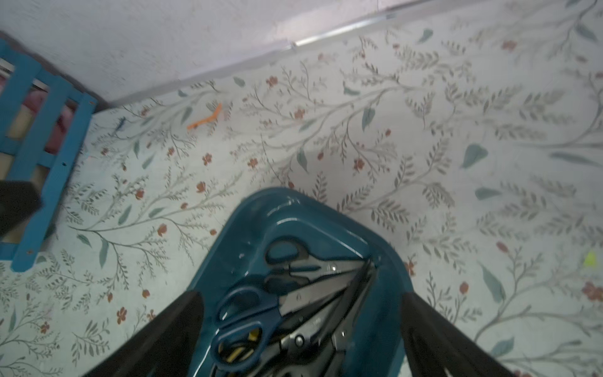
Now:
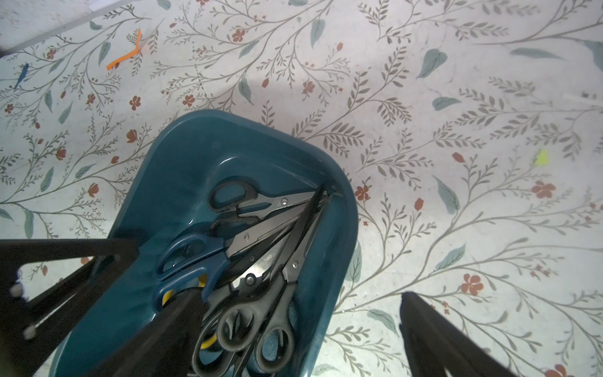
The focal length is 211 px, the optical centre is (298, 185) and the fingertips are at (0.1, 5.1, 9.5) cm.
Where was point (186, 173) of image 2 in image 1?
[248, 231]
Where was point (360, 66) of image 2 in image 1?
[406, 151]
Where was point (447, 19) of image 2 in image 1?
[486, 119]
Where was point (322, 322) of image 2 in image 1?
out of view
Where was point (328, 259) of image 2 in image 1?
[374, 331]
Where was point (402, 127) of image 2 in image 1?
[446, 210]
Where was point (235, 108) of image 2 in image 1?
[292, 174]
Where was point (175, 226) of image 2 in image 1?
[232, 276]
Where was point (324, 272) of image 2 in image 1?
[371, 344]
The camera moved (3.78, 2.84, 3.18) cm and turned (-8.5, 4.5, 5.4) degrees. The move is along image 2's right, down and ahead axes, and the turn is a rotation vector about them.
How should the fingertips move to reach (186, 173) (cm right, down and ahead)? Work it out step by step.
In image 1: (248, 231)
Lens distortion: small
With the camera's turn undone = (248, 231) rotated by (8.5, -4.5, -5.4) degrees = (235, 205)
Shift in x = 235 − 186 = 49 px
Pixels from centre = 235 − 298 = -63 px
Depth = (focal length × move right − pixels from centre × move ahead) / shift = (211 × 3.78 − (-63) × 3.18) / 49 = (797.58 − (-200.34)) / 49 = 997.92 / 49 = 20.4 cm
Right of the camera = (x − centre x) × depth / focal length = (186 − 298) × 20.4 / 211 = -10.8 cm
Down from the camera = (y − centre y) × depth / focal length = (173 − 185) × 20.4 / 211 = -1.2 cm
Offset = (right, down, depth) − fingertips = (-10.8, -1.2, 20.4) − (0.1, 5.1, 9.5) = (-10.9, -6.3, 10.9) cm
Between the fingers? no
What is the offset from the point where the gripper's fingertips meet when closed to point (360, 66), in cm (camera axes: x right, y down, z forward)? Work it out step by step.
In image 1: (406, 151)
Lens distortion: small, but non-square pixels can throw off triangulation
Depth ≈ 21.2 cm
Right of the camera ≈ 6.3 cm
Down from the camera ≈ -11.2 cm
Offset = (right, down, depth) − fingertips = (6.3, -11.2, 21.2) − (0.1, 5.1, 9.5) = (6.2, -16.3, 11.7) cm
Between the fingers? no
